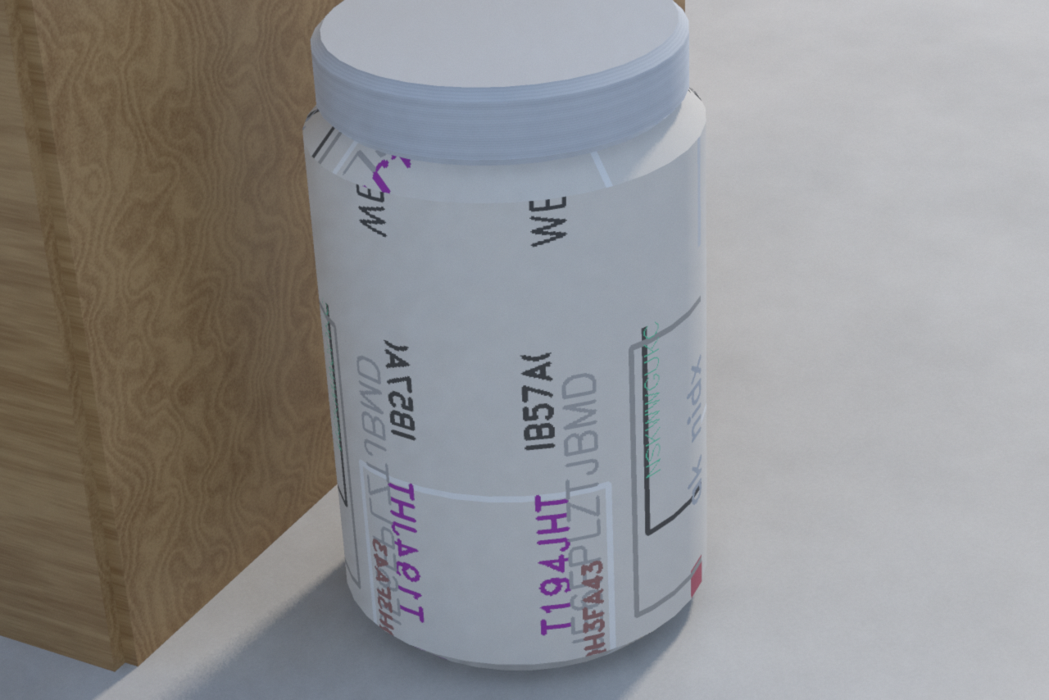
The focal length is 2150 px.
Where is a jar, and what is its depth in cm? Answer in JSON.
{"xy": [513, 319], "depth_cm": 39.4}
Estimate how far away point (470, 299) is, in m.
0.393
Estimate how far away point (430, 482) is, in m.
0.415
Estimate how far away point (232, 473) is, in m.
0.464
